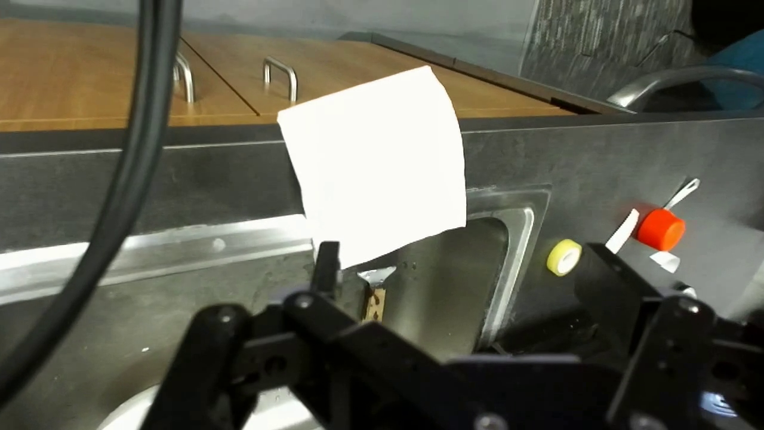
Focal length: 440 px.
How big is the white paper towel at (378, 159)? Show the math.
Actual span ≈ 14.3 cm
Edges: (356, 87), (404, 245)
Apparent span = √((404 - 356)² + (245 - 87)²) = 165 px
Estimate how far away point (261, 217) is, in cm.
30.9
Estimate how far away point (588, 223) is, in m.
0.551
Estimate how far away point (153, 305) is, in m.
0.450
